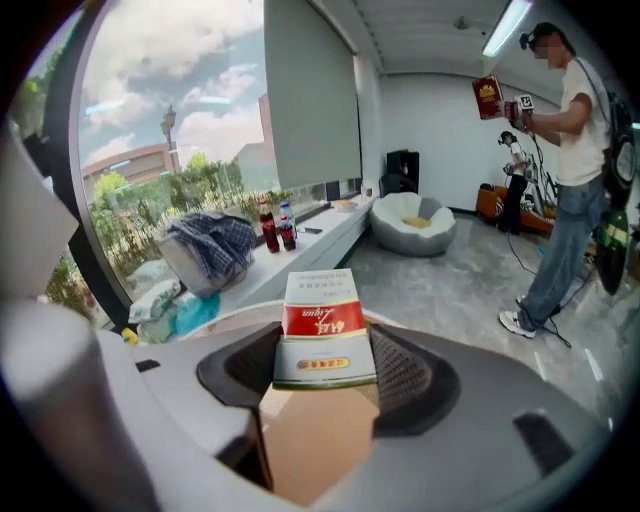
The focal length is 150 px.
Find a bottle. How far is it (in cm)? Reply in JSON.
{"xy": [267, 224], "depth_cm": 62.4}
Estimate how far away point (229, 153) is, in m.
0.521
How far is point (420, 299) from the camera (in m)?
0.821
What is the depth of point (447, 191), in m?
2.335
